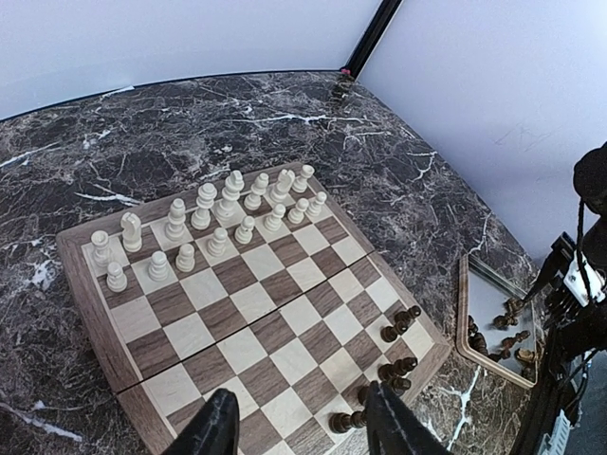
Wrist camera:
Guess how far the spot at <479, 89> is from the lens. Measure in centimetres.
58.9 centimetres
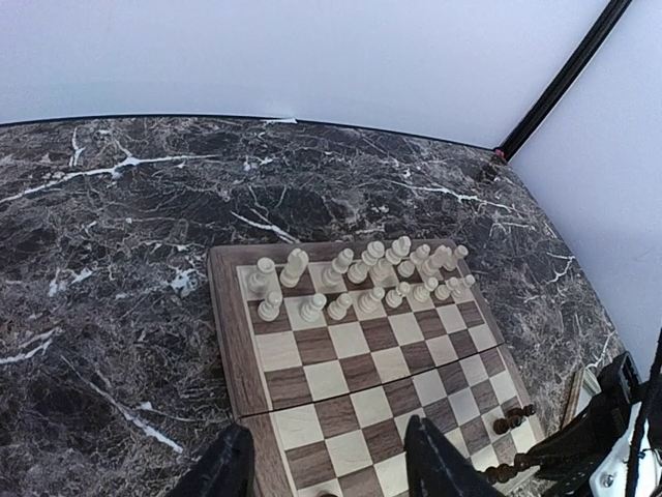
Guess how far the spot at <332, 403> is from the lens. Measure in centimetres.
24.8 centimetres
